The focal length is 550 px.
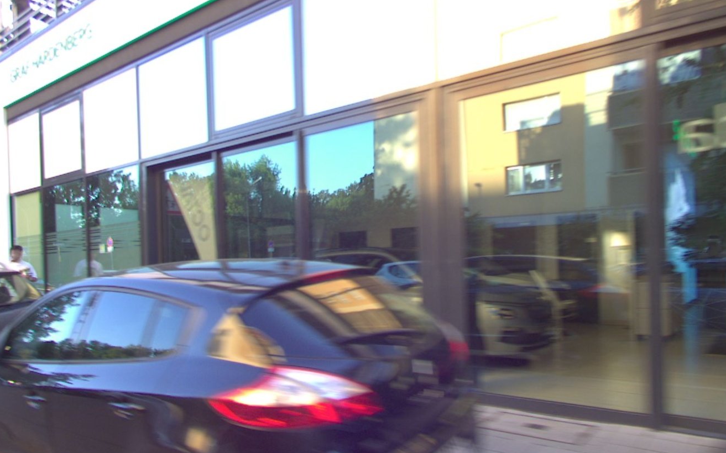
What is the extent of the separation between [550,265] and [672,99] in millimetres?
1505

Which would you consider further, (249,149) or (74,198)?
(74,198)

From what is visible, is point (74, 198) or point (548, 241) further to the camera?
point (74, 198)

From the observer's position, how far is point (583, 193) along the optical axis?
4.77 meters

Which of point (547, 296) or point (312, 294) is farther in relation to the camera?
point (547, 296)

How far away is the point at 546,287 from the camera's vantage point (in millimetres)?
4902

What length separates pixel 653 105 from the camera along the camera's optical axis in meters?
4.50

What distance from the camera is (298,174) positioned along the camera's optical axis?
253 inches

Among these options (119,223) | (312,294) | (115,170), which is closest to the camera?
(312,294)

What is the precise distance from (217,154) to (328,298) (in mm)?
5784

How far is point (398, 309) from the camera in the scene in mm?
2600

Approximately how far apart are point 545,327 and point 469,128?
1901mm

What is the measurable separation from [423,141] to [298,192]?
1.64m

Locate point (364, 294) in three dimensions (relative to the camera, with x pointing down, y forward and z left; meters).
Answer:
(0.31, 2.59, 0.00)

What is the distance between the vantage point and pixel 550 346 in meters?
4.73

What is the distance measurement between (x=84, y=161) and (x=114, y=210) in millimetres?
44062

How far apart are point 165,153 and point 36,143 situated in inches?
177

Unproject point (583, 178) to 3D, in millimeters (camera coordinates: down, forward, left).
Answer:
(-378, 4780, -1794)

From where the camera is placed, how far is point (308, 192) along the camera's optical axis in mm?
6466

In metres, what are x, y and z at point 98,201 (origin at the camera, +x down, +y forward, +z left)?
(-2.29, 48.97, 24.33)

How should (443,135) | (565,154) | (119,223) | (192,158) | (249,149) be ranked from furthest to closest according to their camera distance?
(119,223), (192,158), (249,149), (443,135), (565,154)

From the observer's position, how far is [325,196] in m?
15.2

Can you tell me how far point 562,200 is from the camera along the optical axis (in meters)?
4.87
